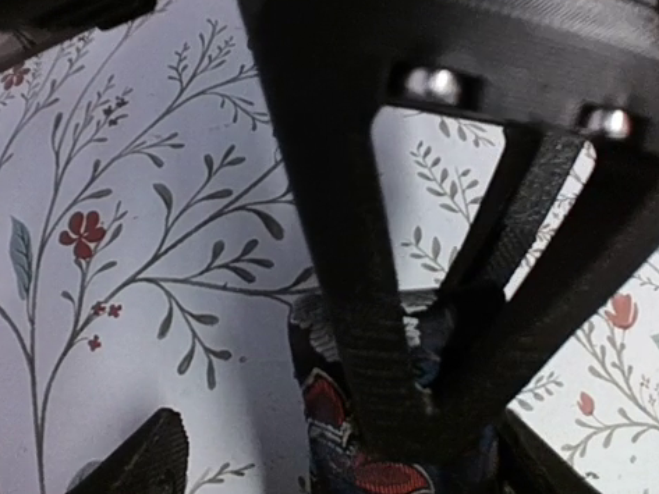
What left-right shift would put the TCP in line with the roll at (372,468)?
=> right: 0.7 centimeters
